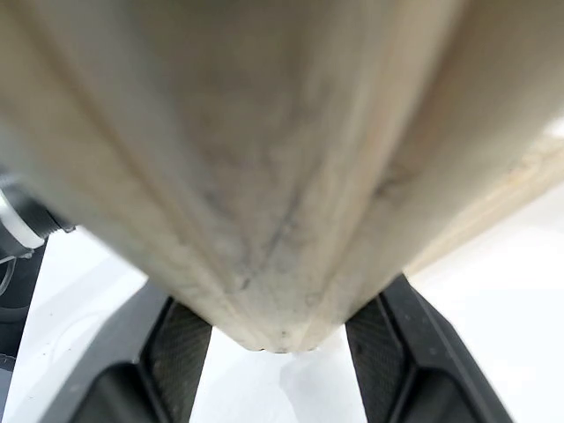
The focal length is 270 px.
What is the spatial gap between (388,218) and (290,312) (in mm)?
36

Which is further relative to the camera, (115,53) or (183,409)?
(183,409)

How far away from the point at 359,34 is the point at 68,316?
1.257ft

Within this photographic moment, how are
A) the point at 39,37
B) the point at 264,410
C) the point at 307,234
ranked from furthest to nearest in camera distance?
the point at 264,410
the point at 307,234
the point at 39,37

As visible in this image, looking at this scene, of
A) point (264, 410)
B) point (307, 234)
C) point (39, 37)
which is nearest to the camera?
point (39, 37)

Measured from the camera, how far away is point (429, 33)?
3.4 centimetres

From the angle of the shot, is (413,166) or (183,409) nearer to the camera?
(413,166)

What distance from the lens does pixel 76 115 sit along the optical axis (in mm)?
39

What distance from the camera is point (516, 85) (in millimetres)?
37

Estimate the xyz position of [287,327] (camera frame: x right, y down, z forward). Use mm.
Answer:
(2, 30, 79)

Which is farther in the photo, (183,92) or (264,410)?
(264,410)

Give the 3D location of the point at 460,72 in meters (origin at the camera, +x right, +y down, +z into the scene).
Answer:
(0.024, -0.021, 0.036)

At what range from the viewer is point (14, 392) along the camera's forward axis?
0.240m

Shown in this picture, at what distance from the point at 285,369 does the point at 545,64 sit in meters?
0.176

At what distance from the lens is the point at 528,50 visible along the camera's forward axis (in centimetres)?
3.4

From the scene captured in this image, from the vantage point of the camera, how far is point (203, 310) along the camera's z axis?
0.071 metres

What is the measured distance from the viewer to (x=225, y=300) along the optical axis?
0.067 meters

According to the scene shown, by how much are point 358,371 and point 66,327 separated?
334 millimetres

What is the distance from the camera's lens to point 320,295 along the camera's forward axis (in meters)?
0.067

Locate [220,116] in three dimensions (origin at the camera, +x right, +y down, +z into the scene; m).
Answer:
(-0.009, -0.016, 0.039)

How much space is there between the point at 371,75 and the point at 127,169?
0.040 meters

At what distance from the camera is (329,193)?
0.154 ft
